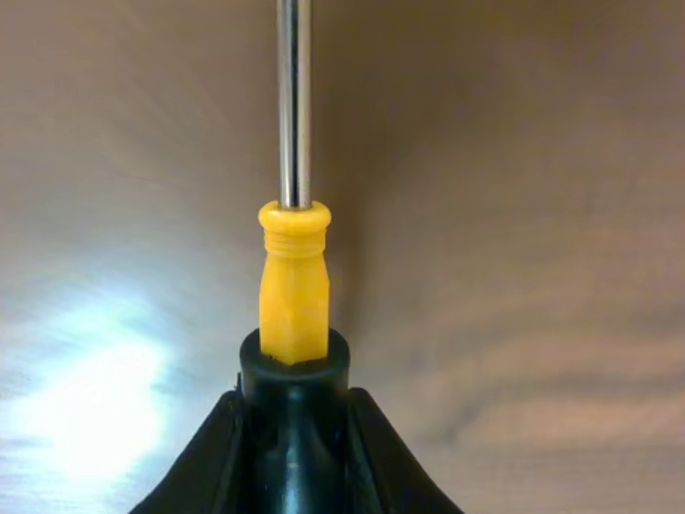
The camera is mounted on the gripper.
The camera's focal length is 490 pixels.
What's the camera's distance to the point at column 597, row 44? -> Approximately 12.2 cm
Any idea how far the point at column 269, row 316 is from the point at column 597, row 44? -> Approximately 10.4 cm
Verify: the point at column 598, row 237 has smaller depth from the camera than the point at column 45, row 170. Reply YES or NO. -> NO
